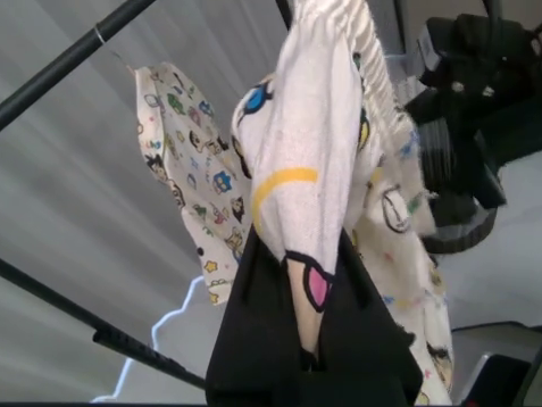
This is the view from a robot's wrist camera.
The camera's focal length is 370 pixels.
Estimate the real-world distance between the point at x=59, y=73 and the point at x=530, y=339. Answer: Looks like 1.040 m.
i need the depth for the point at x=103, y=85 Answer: The depth is 1.102 m.
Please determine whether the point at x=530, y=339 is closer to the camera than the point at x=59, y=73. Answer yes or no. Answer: no
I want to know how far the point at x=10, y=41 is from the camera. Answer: Around 0.900 m.
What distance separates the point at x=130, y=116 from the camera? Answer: The point at x=130, y=116 sits about 1.185 m away.
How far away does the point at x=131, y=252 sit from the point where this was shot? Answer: That's 1.351 m.
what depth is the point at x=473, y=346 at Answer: 0.847 m.
